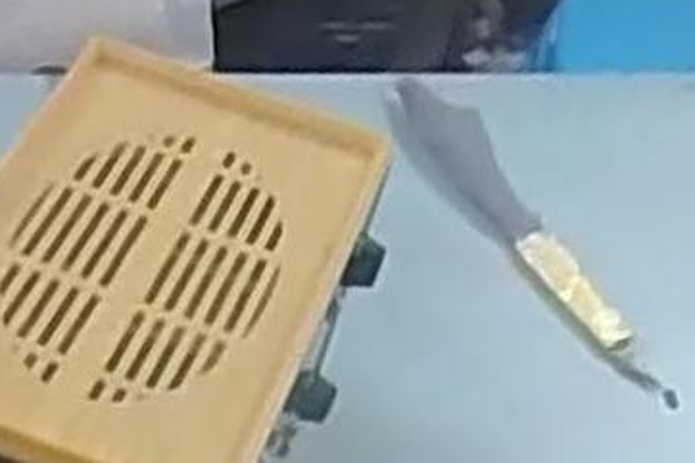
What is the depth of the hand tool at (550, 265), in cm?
66.1
